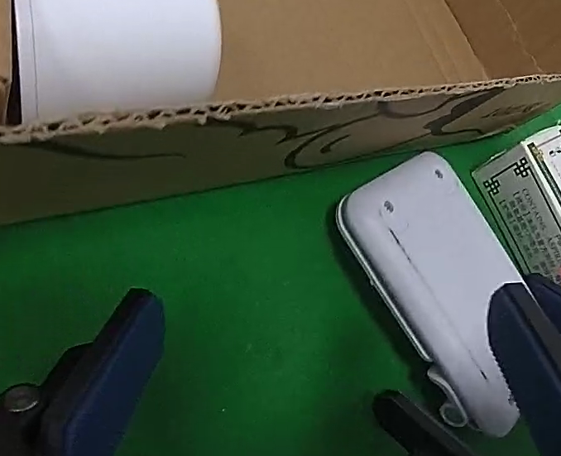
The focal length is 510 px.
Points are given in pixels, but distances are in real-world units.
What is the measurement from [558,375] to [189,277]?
0.351ft

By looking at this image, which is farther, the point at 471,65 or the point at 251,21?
the point at 471,65

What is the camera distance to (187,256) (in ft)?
0.504

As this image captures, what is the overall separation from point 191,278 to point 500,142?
192 millimetres

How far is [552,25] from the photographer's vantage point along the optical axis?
0.729 ft

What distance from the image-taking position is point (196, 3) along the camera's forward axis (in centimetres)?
11.6

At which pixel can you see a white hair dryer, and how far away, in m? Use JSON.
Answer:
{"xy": [111, 21], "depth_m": 0.102}

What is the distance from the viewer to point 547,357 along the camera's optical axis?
7.9cm

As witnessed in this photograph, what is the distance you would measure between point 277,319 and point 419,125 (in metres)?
0.080

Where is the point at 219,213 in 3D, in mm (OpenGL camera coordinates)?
(-20, 5, -164)

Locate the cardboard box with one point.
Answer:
(243, 161)

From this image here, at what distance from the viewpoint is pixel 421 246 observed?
0.169 metres

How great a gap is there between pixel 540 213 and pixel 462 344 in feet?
0.286

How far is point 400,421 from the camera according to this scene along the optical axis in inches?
5.87

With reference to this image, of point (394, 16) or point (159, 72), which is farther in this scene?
point (394, 16)

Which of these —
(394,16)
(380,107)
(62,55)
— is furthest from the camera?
(394,16)

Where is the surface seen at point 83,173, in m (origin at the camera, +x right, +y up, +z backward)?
(-0.043, 0.011, -0.104)

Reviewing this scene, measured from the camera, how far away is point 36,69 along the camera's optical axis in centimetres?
9.2

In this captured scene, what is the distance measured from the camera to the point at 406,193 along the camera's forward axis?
0.575ft
